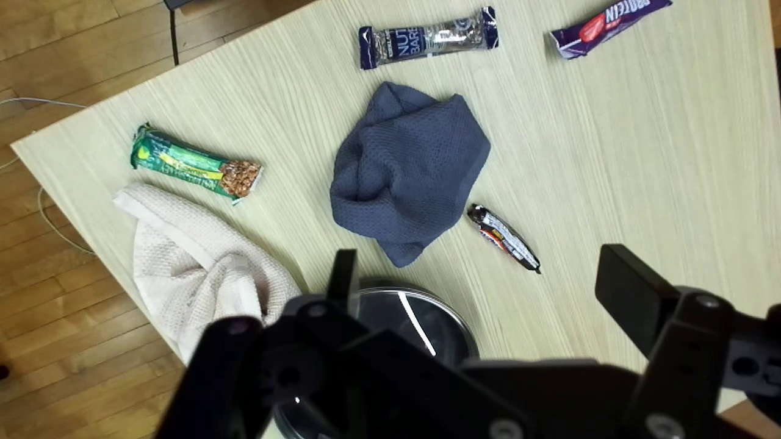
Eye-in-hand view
### Not the length, the width: how wide is the crumpled blue cloth? Roughly is fine.
Approximately 7 inches.

### Give me the range from the camera to the black lidded pan. Roughly is fine.
25 inches or so.

### So how far away from us is the small dark-wrapped bar in this picture? Roughly is fine.
The small dark-wrapped bar sits about 24 inches away.

